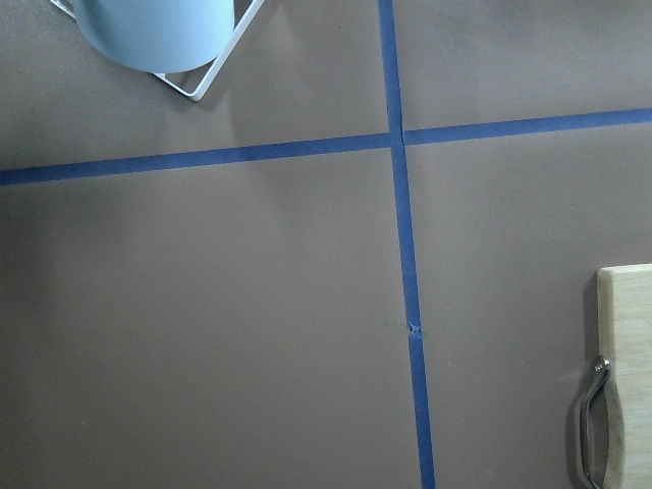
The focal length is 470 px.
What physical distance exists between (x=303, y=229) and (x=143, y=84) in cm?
14.4

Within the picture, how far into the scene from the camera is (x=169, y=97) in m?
0.32

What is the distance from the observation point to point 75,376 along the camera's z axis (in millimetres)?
326

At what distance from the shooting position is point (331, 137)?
0.32 metres

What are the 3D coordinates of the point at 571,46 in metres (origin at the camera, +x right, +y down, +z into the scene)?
(0.167, -0.138, 0.323)

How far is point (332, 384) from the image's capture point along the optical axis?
0.33 m

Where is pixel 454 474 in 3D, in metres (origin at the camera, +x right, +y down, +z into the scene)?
(0.092, 0.163, 0.341)

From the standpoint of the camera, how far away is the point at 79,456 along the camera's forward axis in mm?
330

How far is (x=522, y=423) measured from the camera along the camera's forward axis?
1.114 feet

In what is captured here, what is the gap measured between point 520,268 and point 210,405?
237 mm

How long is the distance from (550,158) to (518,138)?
0.03 m

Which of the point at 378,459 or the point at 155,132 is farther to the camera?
the point at 378,459

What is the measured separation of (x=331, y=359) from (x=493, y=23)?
255 mm

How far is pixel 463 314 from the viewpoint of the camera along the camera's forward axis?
333 mm

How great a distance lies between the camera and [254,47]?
1.036 feet

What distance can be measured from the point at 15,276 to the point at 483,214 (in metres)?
0.32

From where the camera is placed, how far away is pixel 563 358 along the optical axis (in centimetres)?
33.7

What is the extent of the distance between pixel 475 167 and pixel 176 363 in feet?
0.81

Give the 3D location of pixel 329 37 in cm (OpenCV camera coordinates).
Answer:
(0.2, -14.1, 31.7)
